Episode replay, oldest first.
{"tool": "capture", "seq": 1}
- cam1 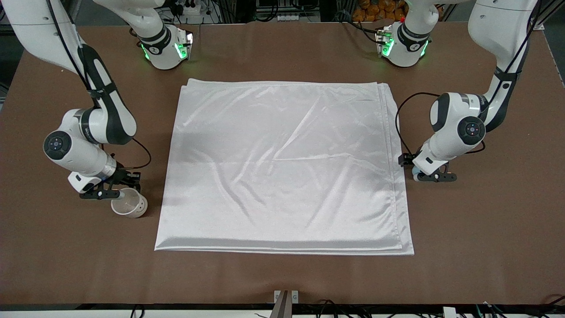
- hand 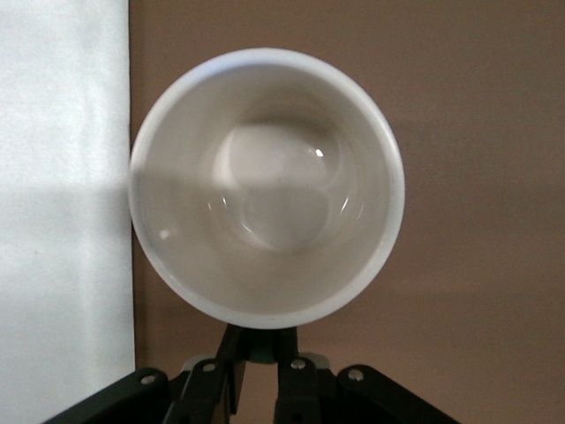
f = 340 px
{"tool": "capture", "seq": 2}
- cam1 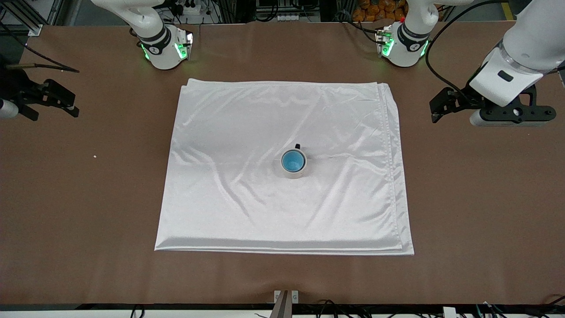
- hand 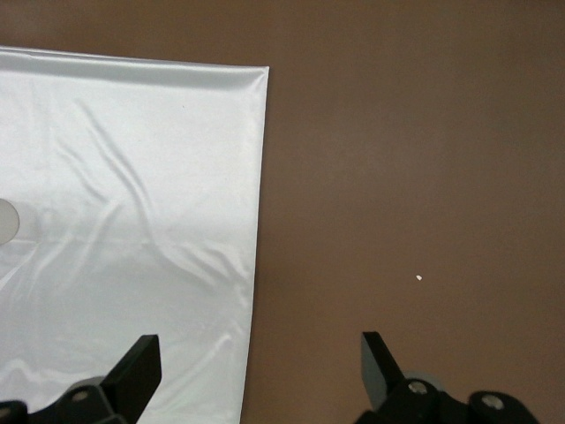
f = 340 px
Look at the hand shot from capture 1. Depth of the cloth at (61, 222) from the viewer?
roughly 8.5 inches

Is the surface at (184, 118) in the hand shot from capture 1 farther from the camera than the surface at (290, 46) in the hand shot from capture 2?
no

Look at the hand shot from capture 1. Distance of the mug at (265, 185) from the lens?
roughly 7.8 inches

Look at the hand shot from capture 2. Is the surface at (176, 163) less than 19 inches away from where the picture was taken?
no

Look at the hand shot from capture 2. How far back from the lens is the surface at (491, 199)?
roughly 24.0 inches

